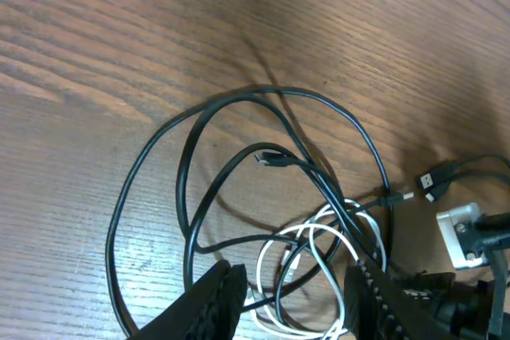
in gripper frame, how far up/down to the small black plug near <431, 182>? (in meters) Go 0.074 m down.
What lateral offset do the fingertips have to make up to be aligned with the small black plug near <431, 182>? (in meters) Roughly 0.136 m to the right.
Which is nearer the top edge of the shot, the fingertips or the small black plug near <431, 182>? The small black plug near <431, 182> is closer to the top edge than the fingertips.
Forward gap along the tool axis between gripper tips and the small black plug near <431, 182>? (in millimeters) It's 200 mm.
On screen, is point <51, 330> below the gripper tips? Yes.
